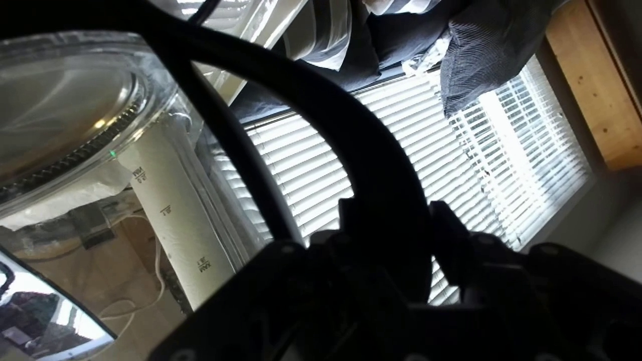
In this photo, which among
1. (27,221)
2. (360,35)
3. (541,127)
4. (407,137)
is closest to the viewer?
(27,221)

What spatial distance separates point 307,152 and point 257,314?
1.423m

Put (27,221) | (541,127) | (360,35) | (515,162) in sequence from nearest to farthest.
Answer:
(27,221), (360,35), (515,162), (541,127)

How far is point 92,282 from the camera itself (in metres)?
0.899

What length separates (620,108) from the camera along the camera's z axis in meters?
2.340

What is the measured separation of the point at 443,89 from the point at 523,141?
90.6cm

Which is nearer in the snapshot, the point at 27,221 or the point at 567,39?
the point at 27,221

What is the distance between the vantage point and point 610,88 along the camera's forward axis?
2335 mm

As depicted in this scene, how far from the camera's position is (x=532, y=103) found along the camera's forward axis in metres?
2.569

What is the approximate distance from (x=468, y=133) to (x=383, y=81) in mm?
656

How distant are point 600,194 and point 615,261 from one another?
0.628m

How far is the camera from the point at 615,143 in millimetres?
2444

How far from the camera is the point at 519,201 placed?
6.984 ft

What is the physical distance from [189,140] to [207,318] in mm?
393

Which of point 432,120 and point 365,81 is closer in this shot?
point 365,81

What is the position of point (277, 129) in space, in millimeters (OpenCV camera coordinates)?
(-186, -210, 1462)

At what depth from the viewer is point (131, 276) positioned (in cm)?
91.7

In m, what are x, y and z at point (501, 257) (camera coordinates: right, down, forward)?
(0.055, 0.024, 0.114)

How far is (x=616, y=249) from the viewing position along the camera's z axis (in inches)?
87.30

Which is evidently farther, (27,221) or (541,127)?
(541,127)

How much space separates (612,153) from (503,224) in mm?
1178

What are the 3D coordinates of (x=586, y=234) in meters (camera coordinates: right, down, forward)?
(1.661, 0.333, 2.330)

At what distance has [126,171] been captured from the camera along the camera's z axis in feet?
1.355
